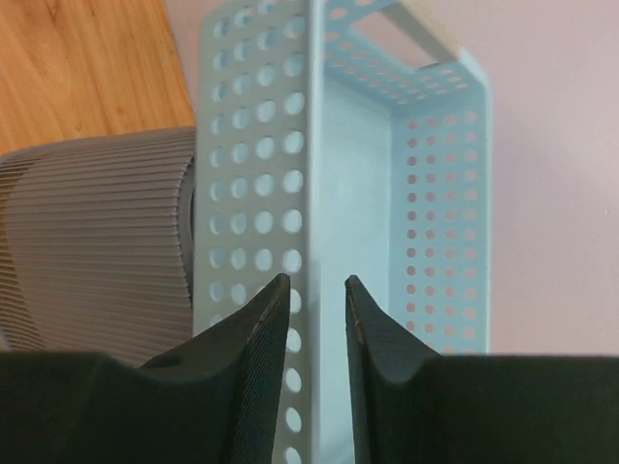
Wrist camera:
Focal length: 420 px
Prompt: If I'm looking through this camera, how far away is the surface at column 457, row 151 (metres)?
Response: 0.312 m

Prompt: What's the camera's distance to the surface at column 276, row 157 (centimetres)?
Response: 16.4 cm

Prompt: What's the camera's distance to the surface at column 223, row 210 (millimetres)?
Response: 180 mm

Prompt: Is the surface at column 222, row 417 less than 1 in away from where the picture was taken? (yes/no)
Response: No

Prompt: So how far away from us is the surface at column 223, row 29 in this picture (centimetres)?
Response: 19.1 cm

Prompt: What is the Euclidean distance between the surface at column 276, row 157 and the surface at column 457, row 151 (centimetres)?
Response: 19.5 cm

